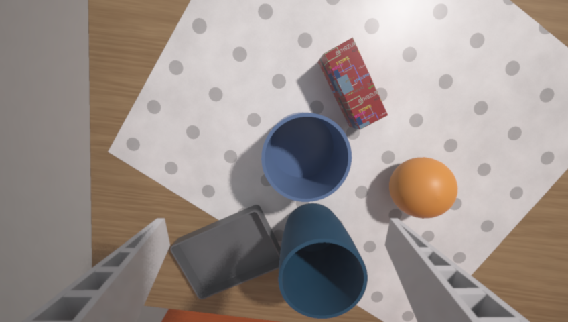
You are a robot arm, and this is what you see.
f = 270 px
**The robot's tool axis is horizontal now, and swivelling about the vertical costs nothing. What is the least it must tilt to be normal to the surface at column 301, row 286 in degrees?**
2

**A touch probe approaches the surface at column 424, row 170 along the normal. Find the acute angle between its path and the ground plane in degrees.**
37

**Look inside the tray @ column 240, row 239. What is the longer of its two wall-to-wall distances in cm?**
12

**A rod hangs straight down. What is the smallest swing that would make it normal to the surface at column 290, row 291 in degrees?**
90

